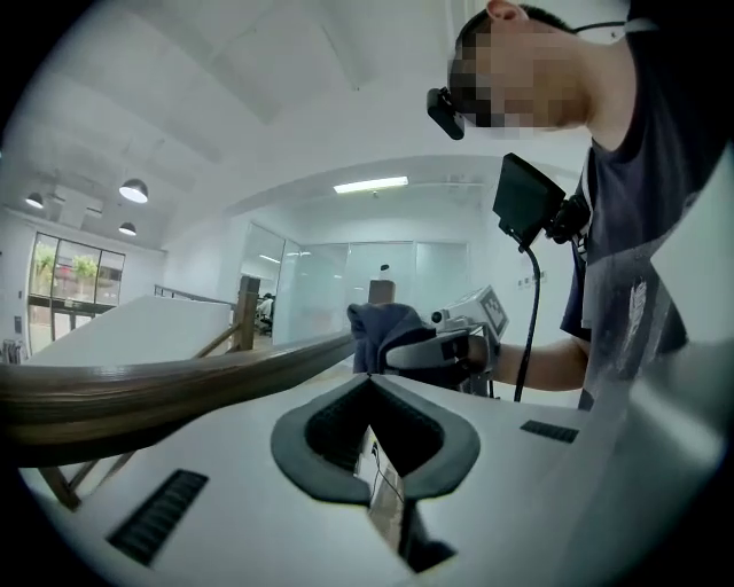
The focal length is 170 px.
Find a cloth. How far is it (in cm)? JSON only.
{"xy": [379, 327], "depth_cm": 17.6}
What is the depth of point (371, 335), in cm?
17.5
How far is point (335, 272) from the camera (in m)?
3.36
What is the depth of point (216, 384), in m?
0.14
